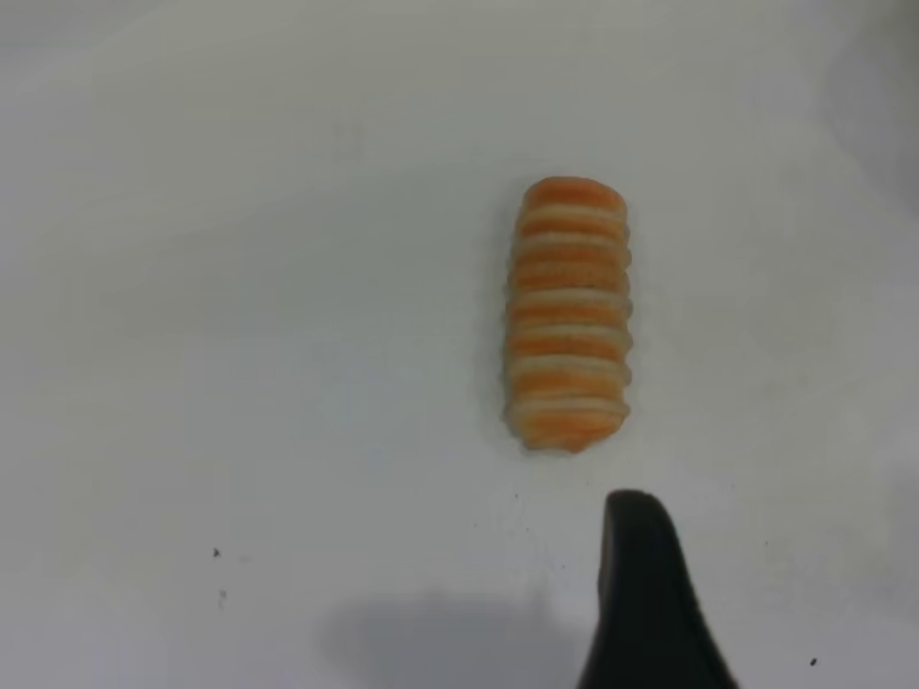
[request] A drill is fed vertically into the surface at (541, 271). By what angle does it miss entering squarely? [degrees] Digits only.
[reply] 29
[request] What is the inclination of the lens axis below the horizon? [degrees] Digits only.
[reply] 72
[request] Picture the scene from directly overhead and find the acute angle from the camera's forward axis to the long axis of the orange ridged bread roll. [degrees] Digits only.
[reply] 6
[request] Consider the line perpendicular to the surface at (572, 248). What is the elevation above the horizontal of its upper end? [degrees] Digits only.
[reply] 88
